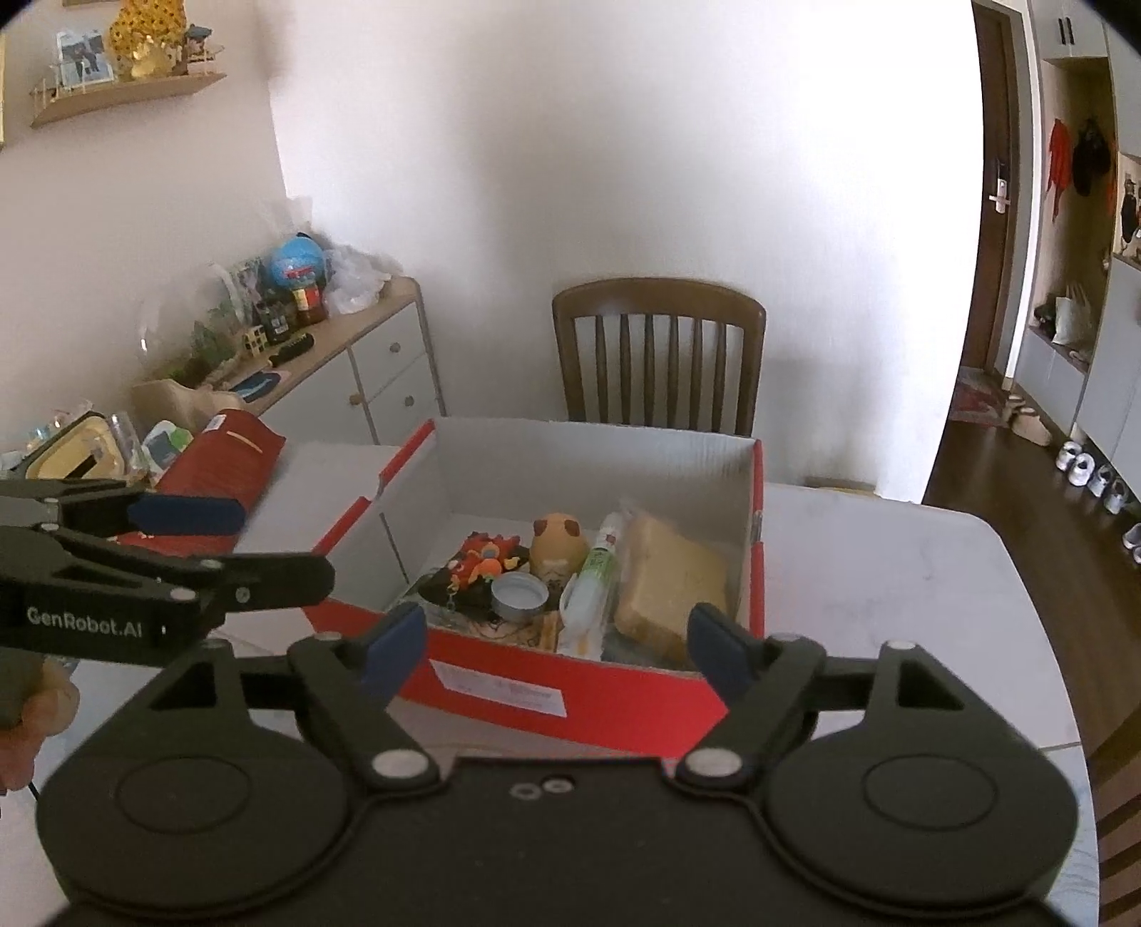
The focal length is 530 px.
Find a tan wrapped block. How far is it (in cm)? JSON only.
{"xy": [671, 585], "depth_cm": 33.6}
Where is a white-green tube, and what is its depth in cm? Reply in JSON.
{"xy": [597, 570], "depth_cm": 32.9}
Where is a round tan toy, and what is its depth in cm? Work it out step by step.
Location: (560, 545)
Edge pixels: (554, 585), (564, 513)
Span in pixels = sqrt((564 - 554)^2 + (585 - 513)^2) = 73 px
Real span ≈ 5.1 cm
Distance from the camera = focal length * real span / span in pixels = 530 * 5.1 / 73 = 37.0 cm
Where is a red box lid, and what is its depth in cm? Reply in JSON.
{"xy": [222, 463], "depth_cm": 54.6}
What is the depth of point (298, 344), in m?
0.897
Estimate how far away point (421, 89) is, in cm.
87.7
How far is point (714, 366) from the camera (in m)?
1.074
